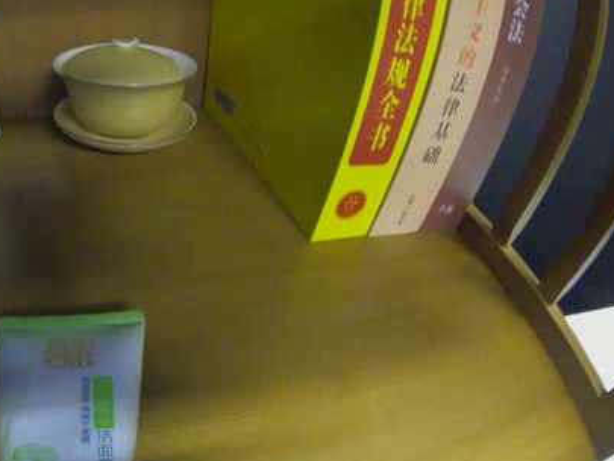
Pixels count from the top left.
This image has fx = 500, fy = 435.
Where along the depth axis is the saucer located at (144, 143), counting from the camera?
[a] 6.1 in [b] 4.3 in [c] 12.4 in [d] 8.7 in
c

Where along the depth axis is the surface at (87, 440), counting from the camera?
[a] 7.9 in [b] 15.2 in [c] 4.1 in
c

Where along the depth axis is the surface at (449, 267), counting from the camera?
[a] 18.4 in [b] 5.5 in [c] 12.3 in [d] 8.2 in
c

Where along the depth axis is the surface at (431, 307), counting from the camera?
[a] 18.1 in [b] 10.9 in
b

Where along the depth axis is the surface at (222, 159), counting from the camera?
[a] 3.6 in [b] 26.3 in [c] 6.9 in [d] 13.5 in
d

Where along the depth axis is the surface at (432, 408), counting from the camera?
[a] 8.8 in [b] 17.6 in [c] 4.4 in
a

